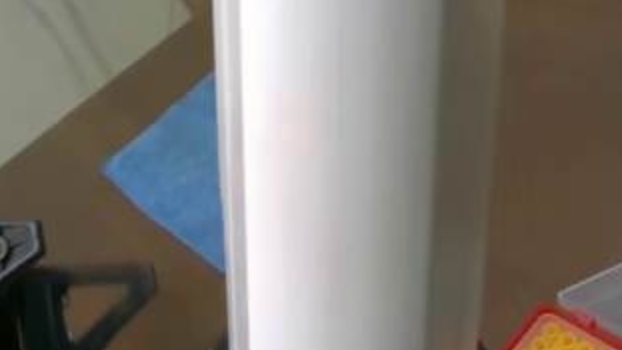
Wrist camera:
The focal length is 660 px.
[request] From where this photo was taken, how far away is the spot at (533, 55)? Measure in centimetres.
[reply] Approximately 56 centimetres
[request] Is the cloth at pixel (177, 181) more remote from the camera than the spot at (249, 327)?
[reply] Yes
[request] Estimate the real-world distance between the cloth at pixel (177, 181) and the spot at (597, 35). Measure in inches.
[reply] Approximately 16 inches
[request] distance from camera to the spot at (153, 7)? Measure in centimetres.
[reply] Approximately 181 centimetres
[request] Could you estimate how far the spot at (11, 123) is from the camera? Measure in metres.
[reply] Approximately 1.66 metres
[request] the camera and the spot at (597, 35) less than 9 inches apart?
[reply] No
